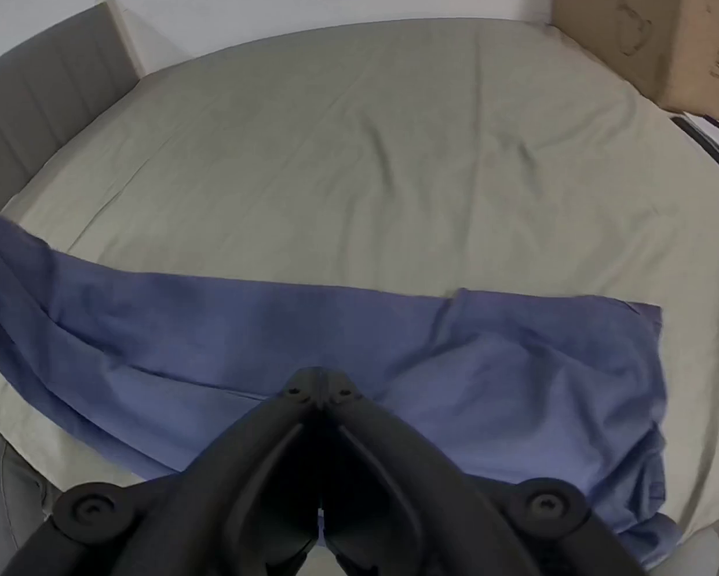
distance from camera to the shirt at [303, 331] (centimeters): 22.1
sensor-to-point at [452, 133] distance (centimeters): 36.5
the point at [369, 247] distance from lens (centimeters): 28.0
sensor-to-point at [405, 279] distance (centimeters): 25.8
sensor-to-point at [368, 19] distance (centimeters): 79.7
the point at [148, 68] depth value (centimeters): 90.7
more remote of the point at [237, 485] and the point at [192, 146]: point at [192, 146]
